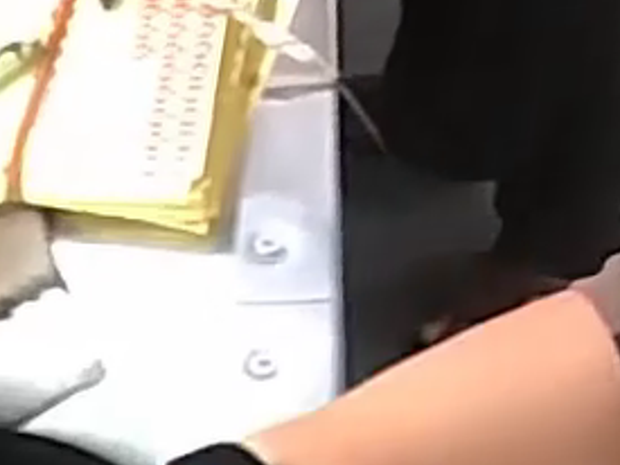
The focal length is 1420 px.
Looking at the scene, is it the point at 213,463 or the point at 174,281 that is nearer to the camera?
the point at 213,463

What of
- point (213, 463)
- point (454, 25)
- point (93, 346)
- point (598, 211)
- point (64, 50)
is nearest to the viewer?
point (213, 463)

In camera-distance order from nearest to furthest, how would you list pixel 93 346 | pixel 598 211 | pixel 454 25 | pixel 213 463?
pixel 213 463
pixel 93 346
pixel 454 25
pixel 598 211

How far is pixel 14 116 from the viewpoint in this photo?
64.2 cm

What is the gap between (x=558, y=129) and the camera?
1389mm

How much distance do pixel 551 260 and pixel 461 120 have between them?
10.47 inches

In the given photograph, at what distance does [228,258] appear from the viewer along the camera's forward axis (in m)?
0.623

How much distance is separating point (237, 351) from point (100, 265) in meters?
0.084

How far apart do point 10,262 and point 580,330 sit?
0.261 metres

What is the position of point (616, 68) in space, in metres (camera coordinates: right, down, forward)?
(0.287, -0.153, 1.315)

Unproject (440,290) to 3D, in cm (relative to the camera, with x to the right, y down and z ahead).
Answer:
(14.2, 6.2, 153.8)

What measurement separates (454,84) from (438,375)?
0.821 metres

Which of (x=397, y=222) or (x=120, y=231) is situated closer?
(x=120, y=231)

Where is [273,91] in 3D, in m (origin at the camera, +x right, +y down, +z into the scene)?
(-0.018, -0.070, 0.700)

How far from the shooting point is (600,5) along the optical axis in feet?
4.000

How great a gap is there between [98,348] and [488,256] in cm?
99.8

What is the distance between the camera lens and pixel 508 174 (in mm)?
1496

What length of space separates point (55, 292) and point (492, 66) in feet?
2.332

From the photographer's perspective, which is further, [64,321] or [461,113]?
[461,113]

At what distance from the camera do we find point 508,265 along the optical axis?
1540 mm

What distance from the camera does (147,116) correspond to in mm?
637

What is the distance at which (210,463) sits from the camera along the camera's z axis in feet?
1.370

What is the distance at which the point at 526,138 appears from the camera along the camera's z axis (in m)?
1.398
